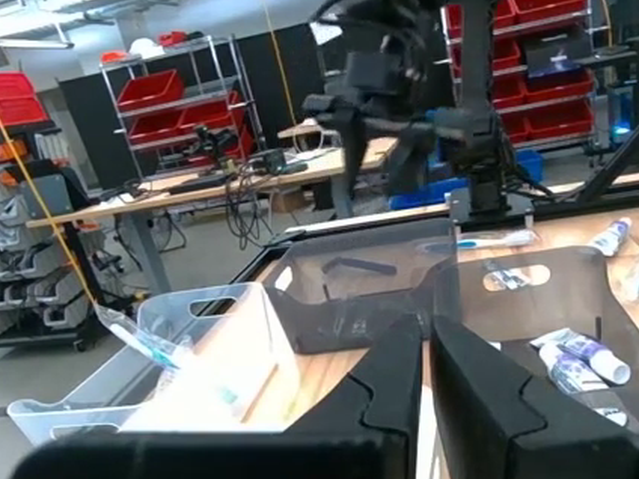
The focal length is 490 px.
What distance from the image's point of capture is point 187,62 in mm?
5018

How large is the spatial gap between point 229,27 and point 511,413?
209.66 inches

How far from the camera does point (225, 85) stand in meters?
4.82

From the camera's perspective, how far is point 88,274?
2.92 metres

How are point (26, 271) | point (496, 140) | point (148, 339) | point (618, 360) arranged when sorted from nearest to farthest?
point (618, 360)
point (148, 339)
point (496, 140)
point (26, 271)

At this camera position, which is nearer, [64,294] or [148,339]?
[148,339]

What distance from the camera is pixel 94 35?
17.258ft

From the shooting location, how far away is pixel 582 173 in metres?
3.68

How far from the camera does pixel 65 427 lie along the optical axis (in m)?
0.34

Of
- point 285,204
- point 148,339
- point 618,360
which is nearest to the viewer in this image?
point 618,360

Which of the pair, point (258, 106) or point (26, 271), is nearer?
point (26, 271)

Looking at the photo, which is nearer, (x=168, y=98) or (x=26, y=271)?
(x=26, y=271)

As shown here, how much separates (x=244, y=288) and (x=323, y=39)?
4453 millimetres

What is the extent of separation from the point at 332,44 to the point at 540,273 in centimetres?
452.7

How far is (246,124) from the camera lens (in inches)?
188.66

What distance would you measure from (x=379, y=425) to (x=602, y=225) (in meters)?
0.67

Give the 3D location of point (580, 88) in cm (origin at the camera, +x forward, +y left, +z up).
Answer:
(382.2, -215.8, 125.8)

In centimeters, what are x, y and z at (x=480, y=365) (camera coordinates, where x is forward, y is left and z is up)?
(7.5, -2.6, -2.0)

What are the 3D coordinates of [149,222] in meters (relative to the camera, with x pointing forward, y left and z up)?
(2.906, 0.948, 0.095)

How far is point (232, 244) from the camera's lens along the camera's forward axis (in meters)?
4.08

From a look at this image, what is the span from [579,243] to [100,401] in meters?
0.56

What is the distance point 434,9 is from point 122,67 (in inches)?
207.92

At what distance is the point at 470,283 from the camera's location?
1.367 feet
